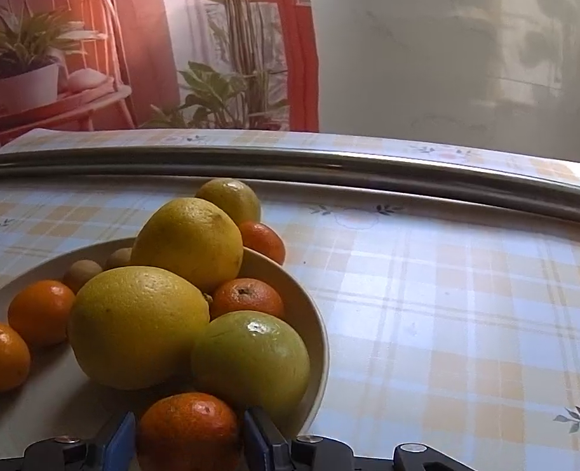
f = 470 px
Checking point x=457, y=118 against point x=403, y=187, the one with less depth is point x=403, y=187.
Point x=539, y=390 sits 7.9 inches from the camera.
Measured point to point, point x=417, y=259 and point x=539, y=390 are 4.7 inches apart.
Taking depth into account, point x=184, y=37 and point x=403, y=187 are 32.5 inches apart.
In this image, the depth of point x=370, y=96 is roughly 55.0 inches.
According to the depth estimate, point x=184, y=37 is 39.5 inches from the camera.
